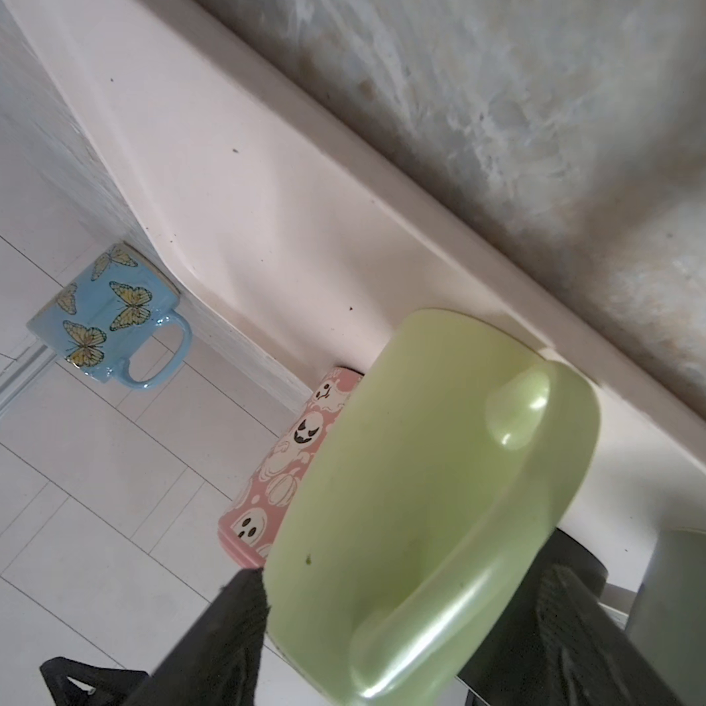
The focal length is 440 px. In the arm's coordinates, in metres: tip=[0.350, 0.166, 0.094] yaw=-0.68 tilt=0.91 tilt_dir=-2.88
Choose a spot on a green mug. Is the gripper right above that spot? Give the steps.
Green mug: at (427, 496)
Spot straight below the gripper: (534, 368)
Offset right in the picture ≈ -0.006 m
Offset up in the picture ≈ -0.020 m
Picture right, in the arm's axes = (cos(yaw), sin(yaw)) = (cos(-0.68), sin(-0.68)) = (0.778, -0.629)
Picture up, in the arm's axes = (-sin(yaw), cos(yaw)) = (0.629, 0.778)
Move = offset right * picture right + offset up * picture up = -0.006 * (0.778, -0.629) + (-0.020) * (0.629, 0.778) = (-0.017, -0.012) m
New position = tip + move = (0.350, 0.166) + (-0.017, -0.012) = (0.333, 0.154) m
Distance to move = sqrt((-0.017)^2 + (-0.012)^2) = 0.021 m
Lined up (within 0.02 m)? 0.021 >= 0.02, so no
